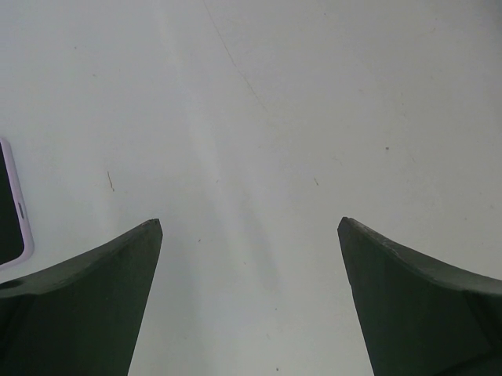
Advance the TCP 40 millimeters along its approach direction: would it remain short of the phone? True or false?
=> True
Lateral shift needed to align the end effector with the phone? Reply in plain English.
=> About 245 millimeters left.
